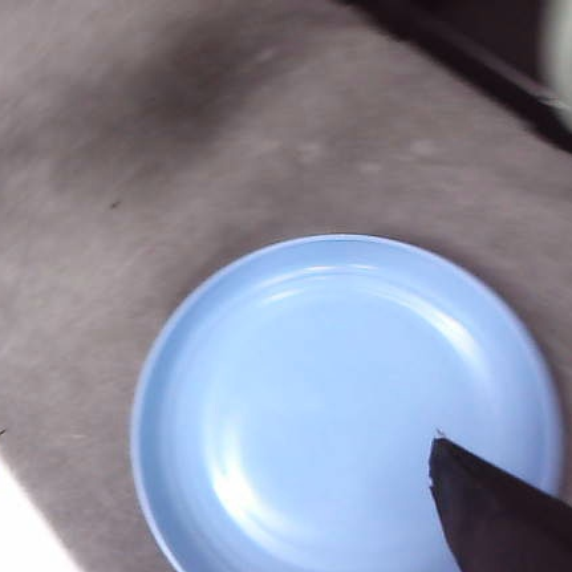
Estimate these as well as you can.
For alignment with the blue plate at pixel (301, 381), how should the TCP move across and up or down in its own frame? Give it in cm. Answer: The gripper should go 4.9 centimetres right and 7.3 centimetres down.
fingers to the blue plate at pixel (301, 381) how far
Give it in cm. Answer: 19.7 centimetres, roughly.
